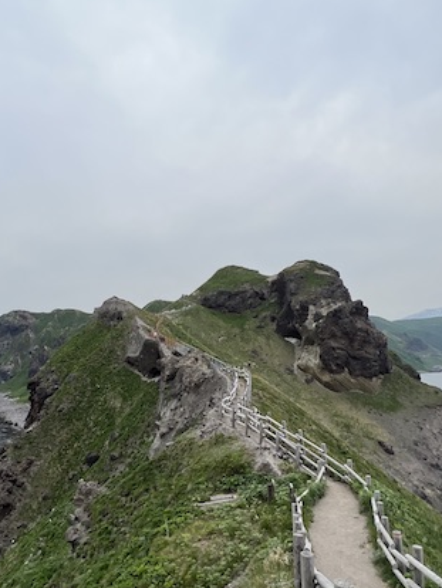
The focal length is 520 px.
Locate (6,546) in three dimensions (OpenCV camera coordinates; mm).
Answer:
(-15032, 17936, 33323)

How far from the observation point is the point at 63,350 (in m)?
60.9

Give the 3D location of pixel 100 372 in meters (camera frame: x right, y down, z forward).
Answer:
(-12.55, 8.54, 51.27)

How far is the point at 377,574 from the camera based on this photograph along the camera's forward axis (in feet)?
47.8

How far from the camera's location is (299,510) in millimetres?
16316

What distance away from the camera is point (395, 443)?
7226 centimetres

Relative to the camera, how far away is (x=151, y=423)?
1503 inches

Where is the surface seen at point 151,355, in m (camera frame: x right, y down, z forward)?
(-6.84, 6.33, 48.40)

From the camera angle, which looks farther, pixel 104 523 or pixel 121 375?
pixel 121 375

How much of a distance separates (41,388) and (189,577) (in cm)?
4257

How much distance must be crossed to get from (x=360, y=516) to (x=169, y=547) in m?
7.52

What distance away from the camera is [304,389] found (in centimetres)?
7937

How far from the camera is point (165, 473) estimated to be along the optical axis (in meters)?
27.6

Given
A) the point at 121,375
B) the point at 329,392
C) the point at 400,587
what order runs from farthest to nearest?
the point at 329,392 → the point at 121,375 → the point at 400,587

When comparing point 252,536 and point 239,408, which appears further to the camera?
point 239,408

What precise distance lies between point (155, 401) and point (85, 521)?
1483 cm

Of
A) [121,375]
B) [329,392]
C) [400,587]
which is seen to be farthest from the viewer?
[329,392]

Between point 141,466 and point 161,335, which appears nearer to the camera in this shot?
point 141,466

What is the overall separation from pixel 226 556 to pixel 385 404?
72120 mm

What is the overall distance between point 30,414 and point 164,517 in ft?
126

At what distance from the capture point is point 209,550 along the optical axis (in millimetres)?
16175

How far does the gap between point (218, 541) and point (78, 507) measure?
652 inches

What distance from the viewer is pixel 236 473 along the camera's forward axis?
23.2m
